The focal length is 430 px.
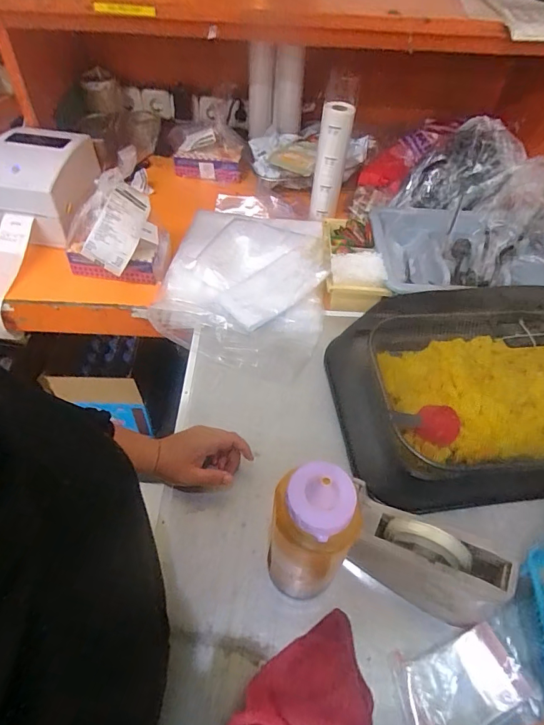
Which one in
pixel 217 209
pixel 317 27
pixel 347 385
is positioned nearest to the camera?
pixel 347 385

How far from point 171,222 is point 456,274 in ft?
2.650

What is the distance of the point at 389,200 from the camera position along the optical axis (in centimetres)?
102.2

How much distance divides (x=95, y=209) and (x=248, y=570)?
68.7 centimetres

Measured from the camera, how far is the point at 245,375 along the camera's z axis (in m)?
0.712

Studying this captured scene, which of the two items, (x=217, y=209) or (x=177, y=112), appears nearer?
(x=217, y=209)

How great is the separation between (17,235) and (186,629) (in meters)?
0.799

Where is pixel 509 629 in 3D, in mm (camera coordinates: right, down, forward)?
(272, 305, 486)

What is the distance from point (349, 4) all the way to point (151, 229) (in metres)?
0.668

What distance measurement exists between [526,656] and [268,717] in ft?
0.949

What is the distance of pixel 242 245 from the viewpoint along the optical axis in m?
0.917

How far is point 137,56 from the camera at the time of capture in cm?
126.4

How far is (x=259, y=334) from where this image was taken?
0.763 m

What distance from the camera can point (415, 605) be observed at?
505 millimetres

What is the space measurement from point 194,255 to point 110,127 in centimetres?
65.0

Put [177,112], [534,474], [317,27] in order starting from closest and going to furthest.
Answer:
[534,474]
[317,27]
[177,112]

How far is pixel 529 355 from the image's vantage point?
69.0 cm

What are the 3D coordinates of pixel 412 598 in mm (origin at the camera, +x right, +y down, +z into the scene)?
(166, 279, 502)

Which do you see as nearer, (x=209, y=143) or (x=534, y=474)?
(x=534, y=474)

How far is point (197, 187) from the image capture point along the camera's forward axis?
1199 mm

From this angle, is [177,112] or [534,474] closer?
[534,474]

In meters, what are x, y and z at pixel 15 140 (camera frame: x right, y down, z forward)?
(-0.553, -0.479, 0.918)

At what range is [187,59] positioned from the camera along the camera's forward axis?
1217mm
